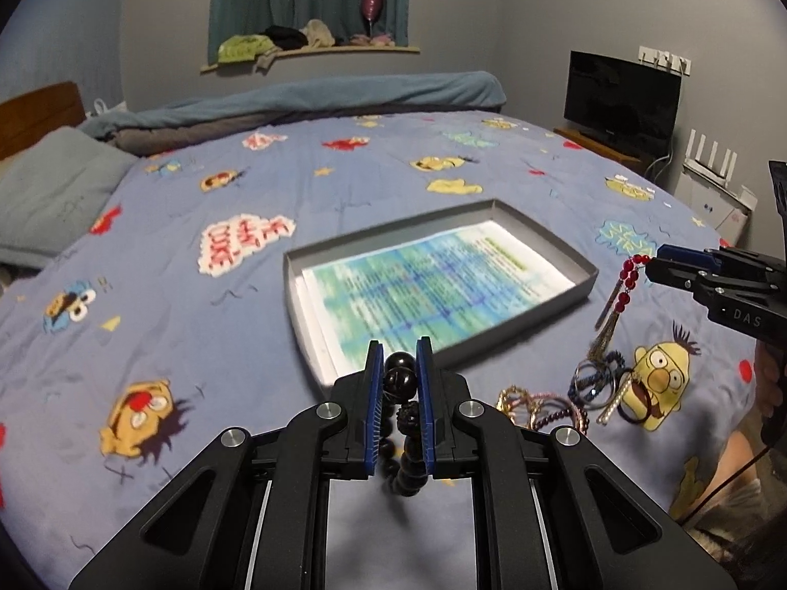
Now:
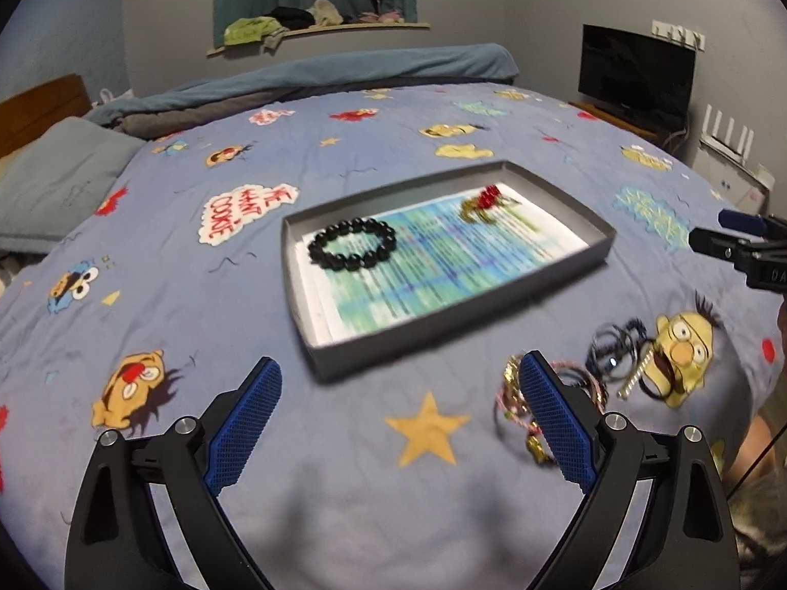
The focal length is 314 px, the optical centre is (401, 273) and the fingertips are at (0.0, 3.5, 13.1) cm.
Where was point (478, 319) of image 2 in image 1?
[472, 356]
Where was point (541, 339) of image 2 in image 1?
[528, 373]
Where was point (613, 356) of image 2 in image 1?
[594, 387]
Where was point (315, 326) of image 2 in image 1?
[321, 362]
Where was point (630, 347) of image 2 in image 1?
[610, 377]
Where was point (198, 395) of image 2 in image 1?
[210, 427]
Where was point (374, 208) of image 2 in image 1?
[371, 245]
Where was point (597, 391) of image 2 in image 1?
[578, 418]
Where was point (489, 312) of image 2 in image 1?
[481, 350]
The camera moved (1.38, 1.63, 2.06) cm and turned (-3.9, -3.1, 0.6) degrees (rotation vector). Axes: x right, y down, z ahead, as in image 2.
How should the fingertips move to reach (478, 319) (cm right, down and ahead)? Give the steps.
Same point in image 1: (472, 356)
Lens distortion: too large to triangulate
Estimated depth ≈ 23.0 cm
Right of the camera ≈ 5.9 cm
Down from the camera ≈ 3.5 cm
Offset = (right, down, depth) − fingertips = (5.9, 3.5, 23.0) − (0.0, 3.5, 13.1) = (5.9, 0.0, 9.9) cm
Is that point where the fingertips would close? no
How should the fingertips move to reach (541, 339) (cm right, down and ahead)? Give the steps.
Same point in image 1: (528, 373)
Lens distortion: too large to triangulate
Estimated depth ≈ 22.0 cm
Right of the camera ≈ 10.7 cm
Down from the camera ≈ 5.1 cm
Offset = (right, down, depth) − fingertips = (10.7, 5.1, 22.0) − (0.0, 3.5, 13.1) = (10.7, 1.6, 8.9) cm
Is that point where the fingertips would close? no
